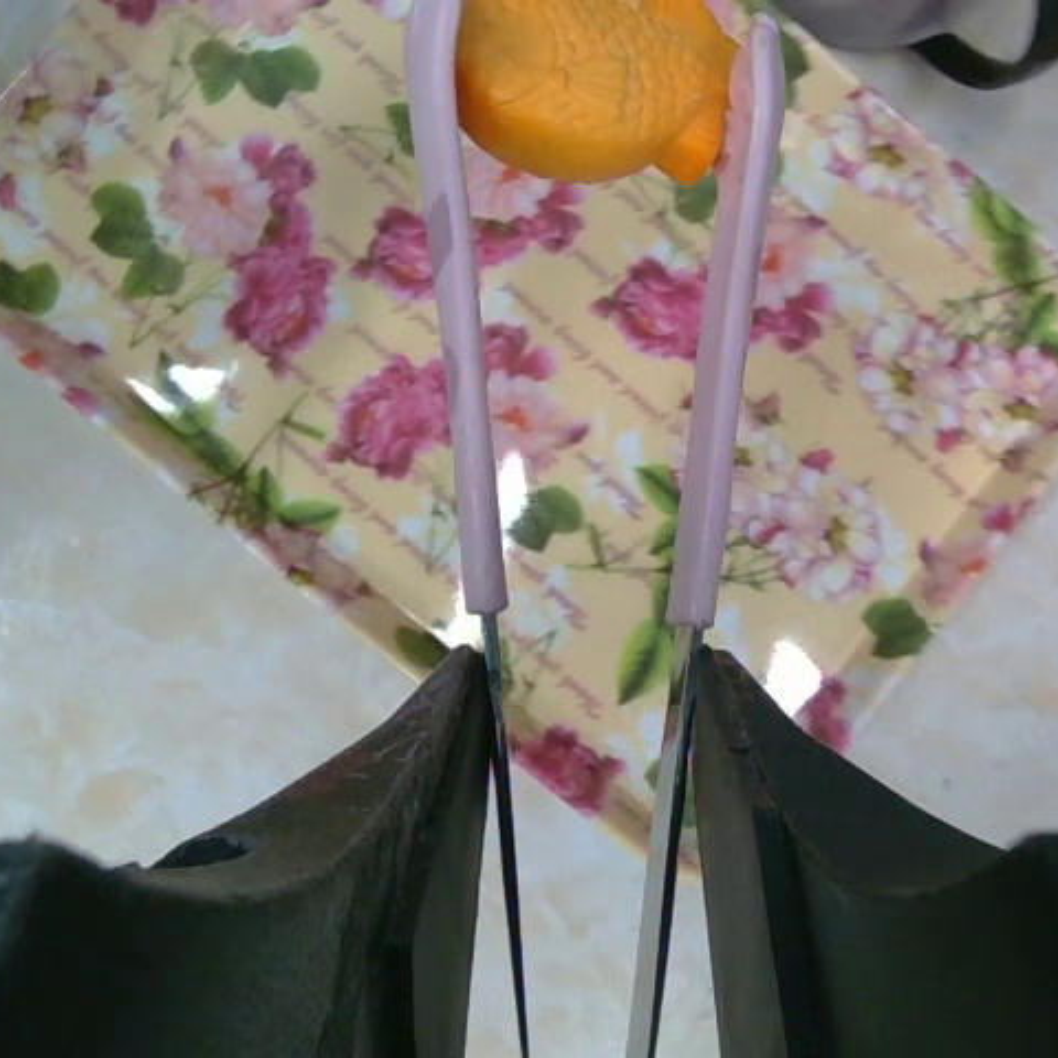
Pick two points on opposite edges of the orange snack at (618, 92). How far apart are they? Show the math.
Physical size ≈ 3.9 cm
Endpoints: (457, 92), (728, 92)
Apparent size = 728 - 457 = 271 px
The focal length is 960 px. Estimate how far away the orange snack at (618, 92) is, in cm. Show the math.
Depth = focal length * physical size / apparent size = 960 * 3.9 / 271 = 13.8 cm
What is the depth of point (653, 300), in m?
0.28
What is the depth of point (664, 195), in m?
0.28
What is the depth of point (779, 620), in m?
0.28
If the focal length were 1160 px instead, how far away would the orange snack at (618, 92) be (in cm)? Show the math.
Depth = focal length * physical size / apparent size = 1160 * 3.9 / 271 = 16.7 cm
